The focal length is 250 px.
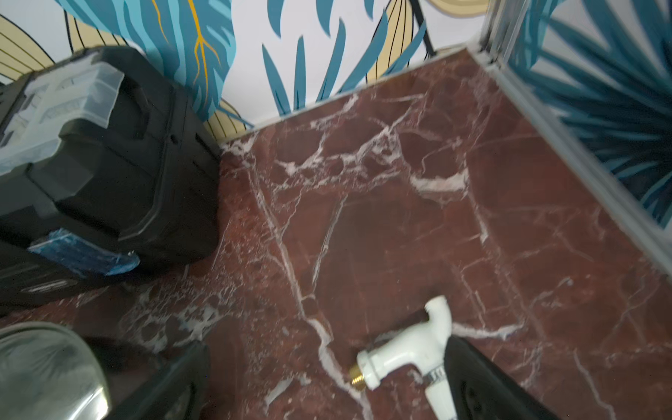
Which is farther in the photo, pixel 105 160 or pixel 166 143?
pixel 166 143

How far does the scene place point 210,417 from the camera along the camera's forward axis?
248 mm

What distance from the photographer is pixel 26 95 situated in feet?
0.769

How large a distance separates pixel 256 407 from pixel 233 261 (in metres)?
0.149

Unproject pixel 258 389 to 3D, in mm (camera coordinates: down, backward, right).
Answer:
(169, -251, -79)

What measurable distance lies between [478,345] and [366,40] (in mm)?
387

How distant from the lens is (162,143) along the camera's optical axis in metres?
0.260

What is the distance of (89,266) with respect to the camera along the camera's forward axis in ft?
0.790

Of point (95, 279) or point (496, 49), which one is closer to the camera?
point (95, 279)

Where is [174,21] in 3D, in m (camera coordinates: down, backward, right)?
(-0.218, -0.298, -0.201)

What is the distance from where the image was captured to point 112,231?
21.7 centimetres

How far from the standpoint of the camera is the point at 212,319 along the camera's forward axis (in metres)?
0.290

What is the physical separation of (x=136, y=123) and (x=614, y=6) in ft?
1.619

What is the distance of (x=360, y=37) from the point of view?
37.0cm

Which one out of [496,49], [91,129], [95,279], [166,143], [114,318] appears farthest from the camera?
[496,49]

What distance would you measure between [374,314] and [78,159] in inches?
11.20

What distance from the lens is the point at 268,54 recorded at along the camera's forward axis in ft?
1.168

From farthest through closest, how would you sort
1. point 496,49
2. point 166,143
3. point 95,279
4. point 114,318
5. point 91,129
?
point 496,49, point 114,318, point 95,279, point 166,143, point 91,129

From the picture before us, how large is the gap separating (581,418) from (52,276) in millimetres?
507

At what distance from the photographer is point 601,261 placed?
0.797ft

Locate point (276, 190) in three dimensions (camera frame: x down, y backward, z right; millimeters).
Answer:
(-26, -350, -85)

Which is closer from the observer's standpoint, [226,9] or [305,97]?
[226,9]

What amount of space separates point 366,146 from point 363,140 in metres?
0.013
